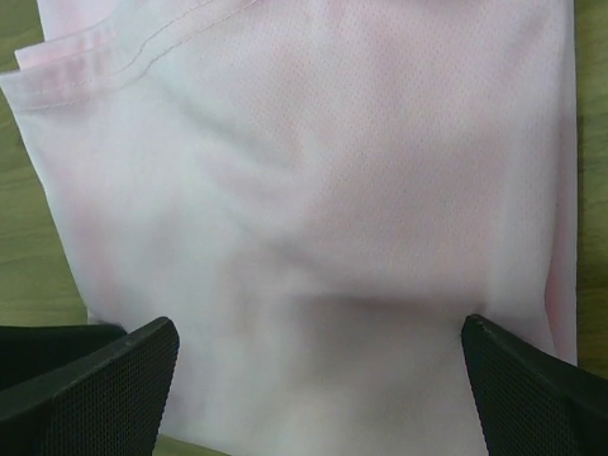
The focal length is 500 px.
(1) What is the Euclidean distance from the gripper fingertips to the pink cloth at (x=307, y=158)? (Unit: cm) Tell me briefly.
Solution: I estimate 5.4 centimetres.
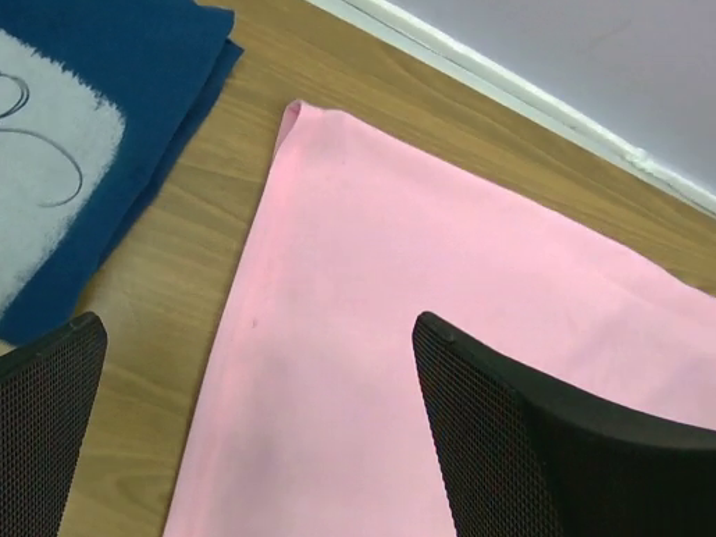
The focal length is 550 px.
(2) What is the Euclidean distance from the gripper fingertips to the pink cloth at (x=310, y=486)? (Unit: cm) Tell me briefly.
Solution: I estimate 18.9 centimetres.
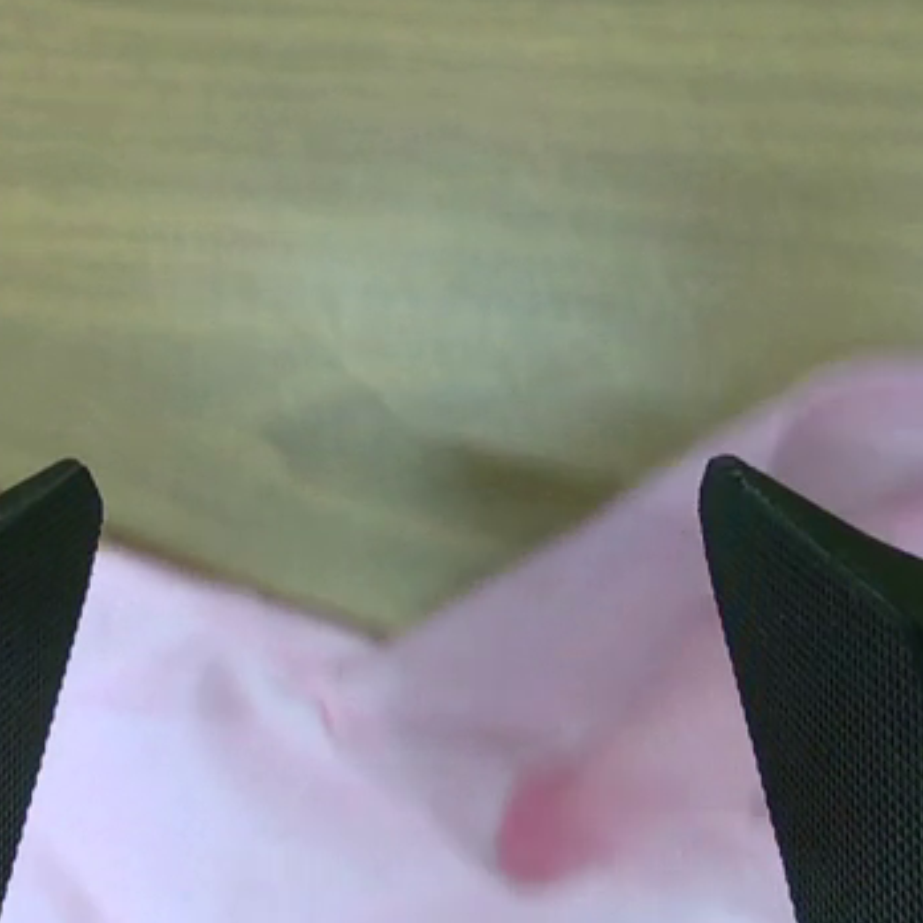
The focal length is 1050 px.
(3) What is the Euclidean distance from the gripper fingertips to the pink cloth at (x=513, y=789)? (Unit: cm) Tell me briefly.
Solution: I estimate 8.9 centimetres.
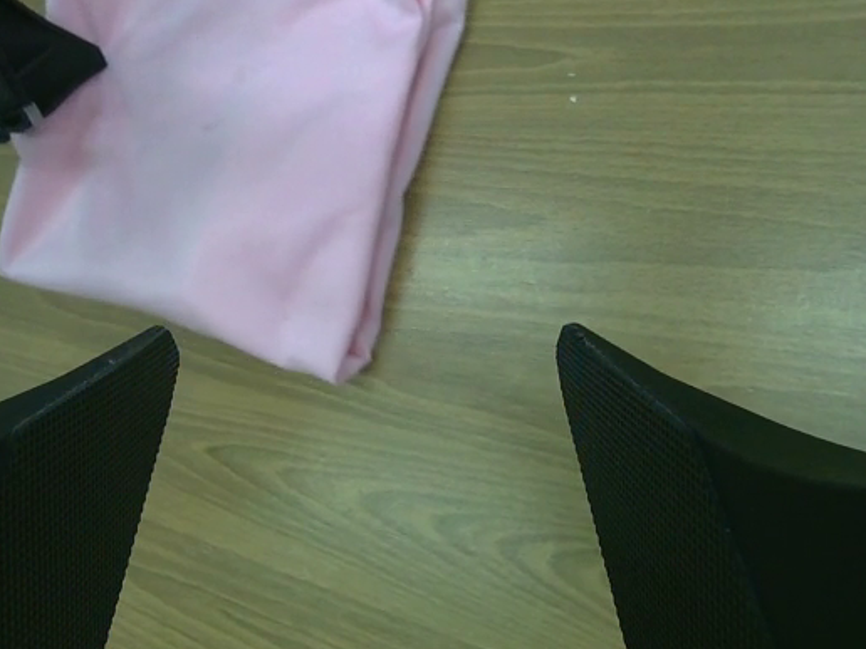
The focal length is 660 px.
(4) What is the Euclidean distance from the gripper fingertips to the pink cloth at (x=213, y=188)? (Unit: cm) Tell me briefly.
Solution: I estimate 20.0 centimetres.
